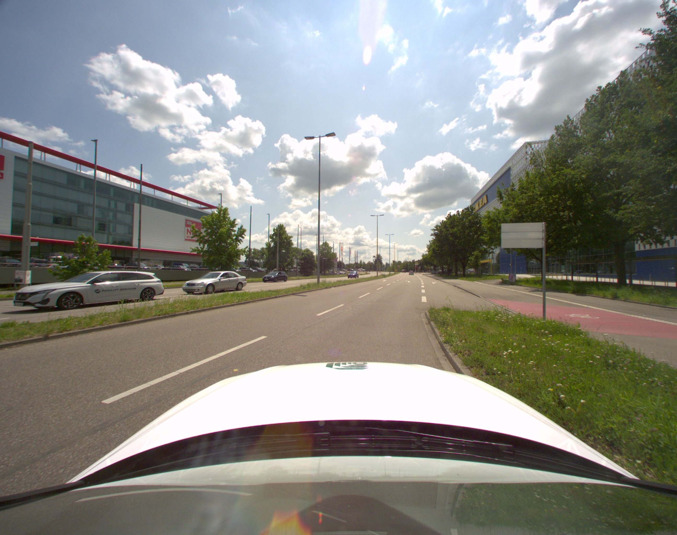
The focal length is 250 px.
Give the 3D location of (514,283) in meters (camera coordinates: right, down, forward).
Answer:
(18.91, 1.85, 27.96)

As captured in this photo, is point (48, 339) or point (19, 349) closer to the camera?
point (19, 349)

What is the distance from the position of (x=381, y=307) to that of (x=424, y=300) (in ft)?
11.5

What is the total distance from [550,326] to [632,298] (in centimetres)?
1093

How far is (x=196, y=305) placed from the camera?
8.91m

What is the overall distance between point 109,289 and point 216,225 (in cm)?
2770

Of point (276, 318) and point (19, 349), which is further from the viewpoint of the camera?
point (276, 318)

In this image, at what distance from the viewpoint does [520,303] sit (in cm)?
1246

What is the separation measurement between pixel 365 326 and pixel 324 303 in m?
4.48

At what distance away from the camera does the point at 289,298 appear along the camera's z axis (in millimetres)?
12557

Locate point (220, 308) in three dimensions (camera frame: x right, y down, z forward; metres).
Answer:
(-4.39, 1.52, 9.06)

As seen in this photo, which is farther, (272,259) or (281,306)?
(272,259)

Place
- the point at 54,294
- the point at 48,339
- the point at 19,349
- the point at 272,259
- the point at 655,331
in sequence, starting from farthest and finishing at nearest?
the point at 272,259, the point at 54,294, the point at 655,331, the point at 48,339, the point at 19,349

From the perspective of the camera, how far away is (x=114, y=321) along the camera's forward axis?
6.28 m

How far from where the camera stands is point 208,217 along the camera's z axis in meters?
35.2

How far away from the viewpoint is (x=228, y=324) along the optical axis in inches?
267

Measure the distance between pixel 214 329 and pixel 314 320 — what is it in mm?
2666

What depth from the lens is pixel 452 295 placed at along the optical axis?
16.9 m

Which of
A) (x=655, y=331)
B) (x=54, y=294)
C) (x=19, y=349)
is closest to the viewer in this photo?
(x=19, y=349)

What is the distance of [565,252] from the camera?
31.1 m

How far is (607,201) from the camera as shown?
2250 centimetres

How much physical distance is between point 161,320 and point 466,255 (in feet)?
175

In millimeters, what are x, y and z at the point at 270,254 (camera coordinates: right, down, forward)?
(-13917, -2154, 48346)
